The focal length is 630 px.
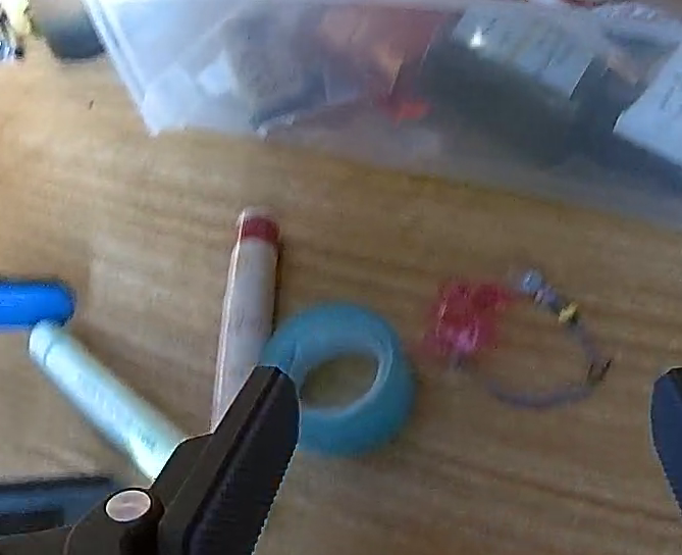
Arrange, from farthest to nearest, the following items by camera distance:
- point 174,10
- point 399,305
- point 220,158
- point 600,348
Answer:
1. point 220,158
2. point 174,10
3. point 399,305
4. point 600,348

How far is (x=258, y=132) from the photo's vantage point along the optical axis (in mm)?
255

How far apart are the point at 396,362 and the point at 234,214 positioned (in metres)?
0.102

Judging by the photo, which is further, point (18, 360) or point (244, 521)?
point (18, 360)

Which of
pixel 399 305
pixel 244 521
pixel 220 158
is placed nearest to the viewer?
pixel 244 521

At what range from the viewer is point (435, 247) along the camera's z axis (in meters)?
0.201

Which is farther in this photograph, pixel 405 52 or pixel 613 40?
pixel 405 52

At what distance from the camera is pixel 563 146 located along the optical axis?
17.8 cm

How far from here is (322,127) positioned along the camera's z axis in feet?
0.753

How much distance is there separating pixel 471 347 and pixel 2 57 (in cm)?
43.4

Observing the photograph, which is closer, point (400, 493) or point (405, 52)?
point (400, 493)

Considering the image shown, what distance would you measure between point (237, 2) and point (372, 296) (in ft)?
0.347

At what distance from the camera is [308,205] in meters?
0.229

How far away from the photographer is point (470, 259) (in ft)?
0.637

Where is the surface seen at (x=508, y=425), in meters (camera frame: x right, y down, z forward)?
(0.042, 0.039, 0.157)

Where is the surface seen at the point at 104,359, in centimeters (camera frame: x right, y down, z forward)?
(-8.3, 2.9, 20.7)

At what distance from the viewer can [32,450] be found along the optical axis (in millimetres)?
189

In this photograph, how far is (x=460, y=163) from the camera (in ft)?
0.686

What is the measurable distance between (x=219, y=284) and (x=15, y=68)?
310 mm

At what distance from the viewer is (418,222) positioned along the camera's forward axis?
21.0cm

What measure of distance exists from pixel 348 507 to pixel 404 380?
0.036 meters

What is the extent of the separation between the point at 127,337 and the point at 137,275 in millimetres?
27

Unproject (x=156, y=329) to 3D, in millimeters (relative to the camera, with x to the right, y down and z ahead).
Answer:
(-63, 18, 209)
